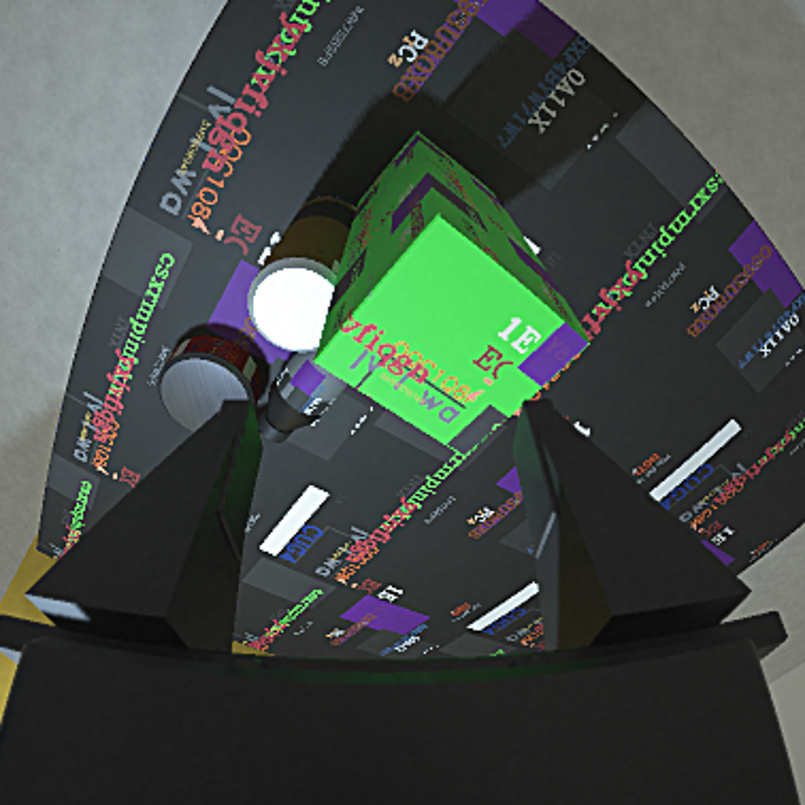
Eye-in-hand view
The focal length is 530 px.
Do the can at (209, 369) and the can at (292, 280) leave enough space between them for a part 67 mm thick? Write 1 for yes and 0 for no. 1
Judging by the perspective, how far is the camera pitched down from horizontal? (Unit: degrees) approximately 54°
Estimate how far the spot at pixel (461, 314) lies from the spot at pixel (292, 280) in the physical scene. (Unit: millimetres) approximately 112 mm
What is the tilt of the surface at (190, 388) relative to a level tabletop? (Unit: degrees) approximately 0°
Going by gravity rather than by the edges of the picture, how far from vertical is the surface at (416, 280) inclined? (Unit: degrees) approximately 90°
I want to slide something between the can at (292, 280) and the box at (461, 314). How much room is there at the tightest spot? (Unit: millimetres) approximately 4 mm
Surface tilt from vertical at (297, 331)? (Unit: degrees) approximately 90°
